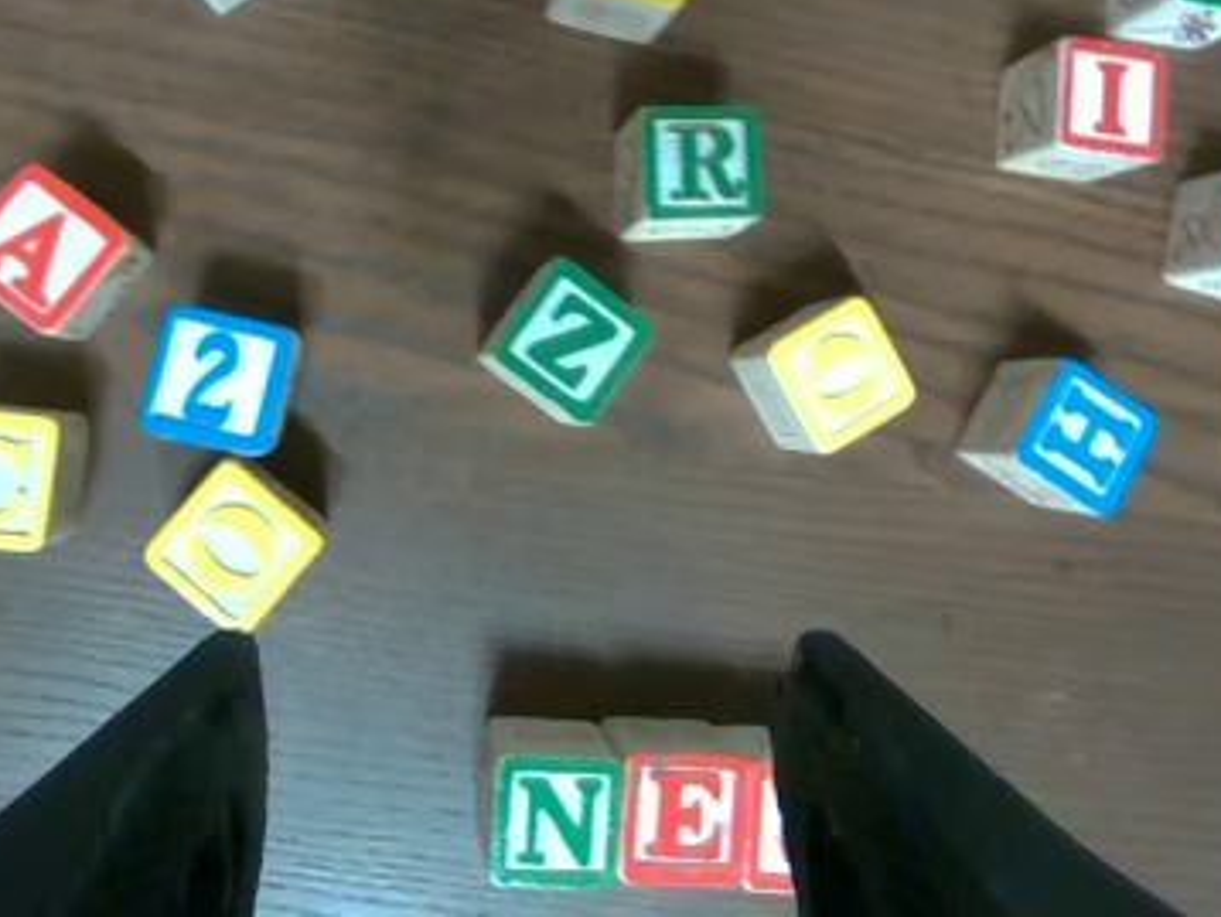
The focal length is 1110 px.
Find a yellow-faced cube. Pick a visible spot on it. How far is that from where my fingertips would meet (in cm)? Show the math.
Where the fingertips would meet: at (501, 696), depth ~ 9.5 cm
Yellow-faced cube: at (237, 547), depth ~ 24.9 cm
Ahead = object depth - fingertip depth = 24.9 - 9.5 = 15.4 cm
Right of the fingertips ~ -6.1 cm
Down from the fingertips ~ 2.1 cm
Distance = sqrt(ahead**2 + right**2 + down**2) = sqrt(15.4**2 + (-6.1)**2 + 2.1**2) = 16.7 cm
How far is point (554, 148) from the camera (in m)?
0.297
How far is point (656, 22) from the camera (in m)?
0.284
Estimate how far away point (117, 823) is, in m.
0.063
